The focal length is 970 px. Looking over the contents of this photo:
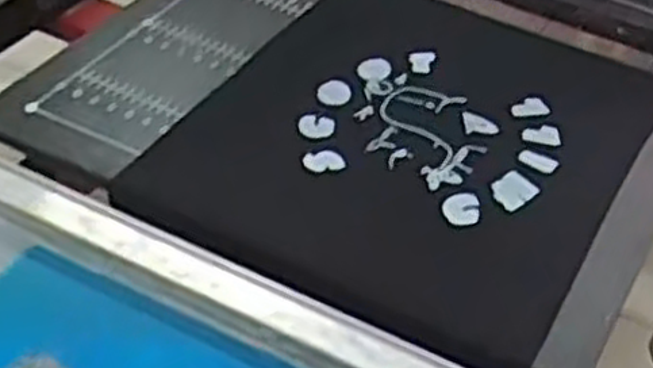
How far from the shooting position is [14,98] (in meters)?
0.979

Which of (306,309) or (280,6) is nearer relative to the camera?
(306,309)

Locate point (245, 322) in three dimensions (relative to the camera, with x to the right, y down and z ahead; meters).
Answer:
(-0.057, 0.102, 0.740)

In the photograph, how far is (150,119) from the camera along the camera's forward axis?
3.104 ft

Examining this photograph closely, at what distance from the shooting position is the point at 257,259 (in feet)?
2.724

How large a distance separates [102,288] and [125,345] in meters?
0.057

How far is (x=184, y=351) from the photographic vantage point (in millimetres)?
736

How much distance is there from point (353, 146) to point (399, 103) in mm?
79

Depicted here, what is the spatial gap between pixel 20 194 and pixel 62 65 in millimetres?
226

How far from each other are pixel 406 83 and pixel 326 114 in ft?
0.313

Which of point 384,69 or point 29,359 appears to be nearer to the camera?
point 29,359

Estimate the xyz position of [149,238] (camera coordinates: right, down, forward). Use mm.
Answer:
(-136, 42, 801)

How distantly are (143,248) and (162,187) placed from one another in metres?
0.098

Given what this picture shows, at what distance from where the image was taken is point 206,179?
0.887m

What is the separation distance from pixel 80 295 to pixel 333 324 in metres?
0.197

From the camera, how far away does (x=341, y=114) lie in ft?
3.099

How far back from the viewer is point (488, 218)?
33.14 inches

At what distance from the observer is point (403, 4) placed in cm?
110.2

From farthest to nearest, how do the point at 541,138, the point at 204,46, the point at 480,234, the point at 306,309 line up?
the point at 204,46 > the point at 541,138 > the point at 480,234 > the point at 306,309

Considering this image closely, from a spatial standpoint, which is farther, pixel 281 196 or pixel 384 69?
pixel 384 69

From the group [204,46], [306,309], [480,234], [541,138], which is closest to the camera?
[306,309]

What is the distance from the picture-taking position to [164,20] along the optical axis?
1.071m

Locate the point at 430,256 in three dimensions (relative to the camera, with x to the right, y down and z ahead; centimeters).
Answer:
(8.8, 6.1, 81.4)
